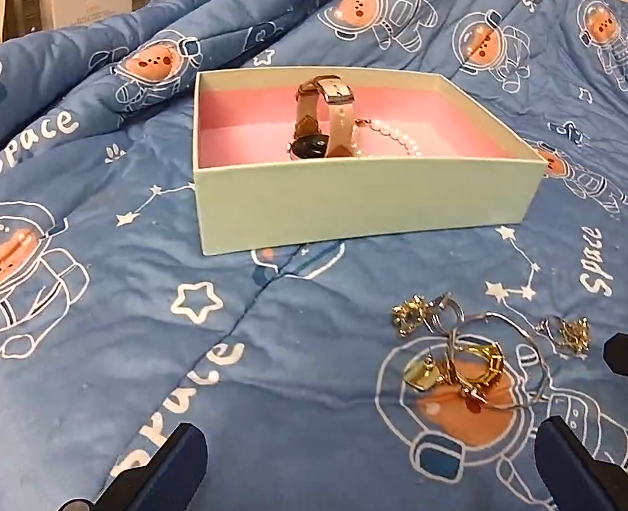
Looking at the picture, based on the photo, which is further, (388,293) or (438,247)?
(438,247)

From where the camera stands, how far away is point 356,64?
1.248 ft

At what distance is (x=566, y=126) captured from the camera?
40.3cm

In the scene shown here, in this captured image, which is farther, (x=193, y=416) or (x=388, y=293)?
(x=388, y=293)

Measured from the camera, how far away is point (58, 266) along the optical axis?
18.2 cm

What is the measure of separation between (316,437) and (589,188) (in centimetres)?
31.7

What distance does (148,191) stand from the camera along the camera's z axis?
0.239 metres

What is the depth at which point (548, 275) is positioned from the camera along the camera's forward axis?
217mm

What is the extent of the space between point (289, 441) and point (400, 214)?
0.134 meters

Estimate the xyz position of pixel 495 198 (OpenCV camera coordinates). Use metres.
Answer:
(0.106, -0.036, 0.230)

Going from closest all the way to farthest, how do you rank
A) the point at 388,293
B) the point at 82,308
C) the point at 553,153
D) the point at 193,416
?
the point at 193,416, the point at 82,308, the point at 388,293, the point at 553,153

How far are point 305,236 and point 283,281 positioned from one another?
0.030m

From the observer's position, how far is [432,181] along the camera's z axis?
8.28 inches

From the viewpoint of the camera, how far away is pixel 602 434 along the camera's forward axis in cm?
13.6

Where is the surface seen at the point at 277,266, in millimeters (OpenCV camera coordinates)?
(-18, 5, 207)

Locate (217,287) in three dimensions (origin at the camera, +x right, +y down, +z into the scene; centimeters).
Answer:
(-4.5, 1.4, 19.1)

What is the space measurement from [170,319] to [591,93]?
21.35 inches

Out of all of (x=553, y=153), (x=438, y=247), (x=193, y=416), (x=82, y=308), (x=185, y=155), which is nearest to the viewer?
(x=193, y=416)

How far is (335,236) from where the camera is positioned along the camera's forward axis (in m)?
0.221

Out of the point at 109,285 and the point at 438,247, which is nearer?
the point at 109,285

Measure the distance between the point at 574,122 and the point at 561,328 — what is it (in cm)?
34.3

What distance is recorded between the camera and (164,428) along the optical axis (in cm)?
13.3

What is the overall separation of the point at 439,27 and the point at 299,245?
312 mm
